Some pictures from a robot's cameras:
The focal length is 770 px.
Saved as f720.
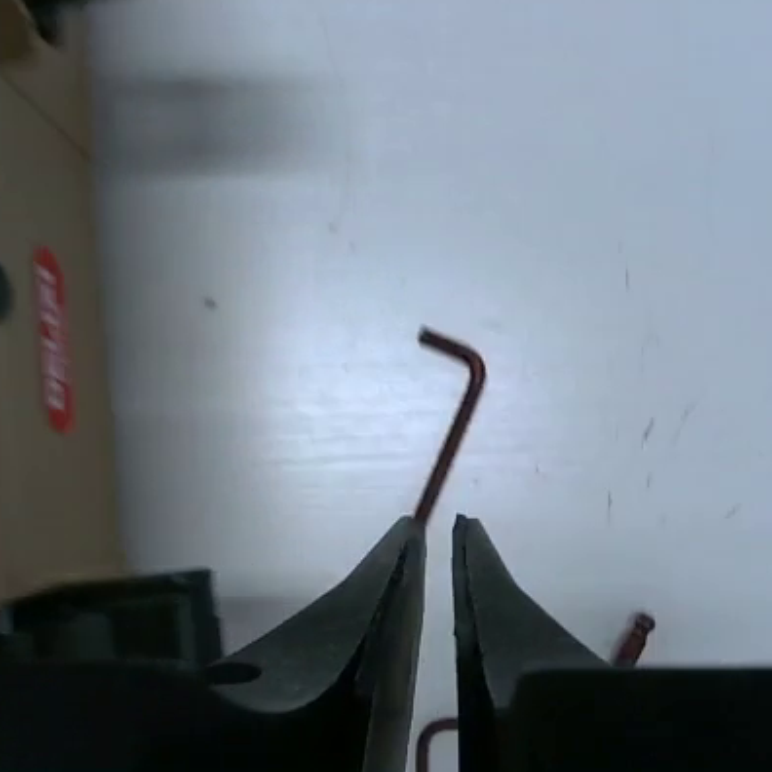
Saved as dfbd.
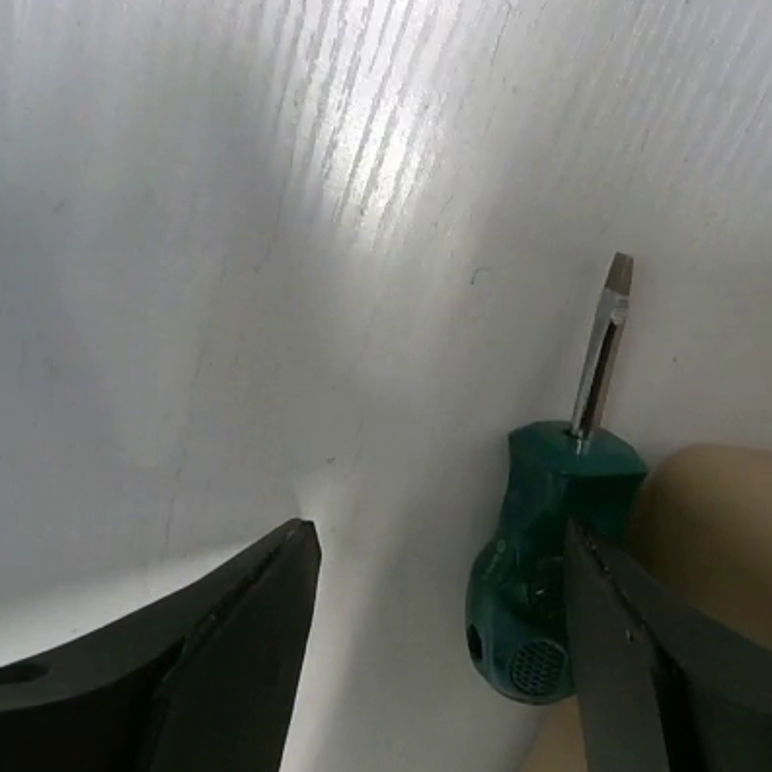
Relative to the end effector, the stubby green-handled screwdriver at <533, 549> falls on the right.
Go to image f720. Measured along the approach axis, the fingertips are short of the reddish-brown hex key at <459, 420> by 6.9 in.
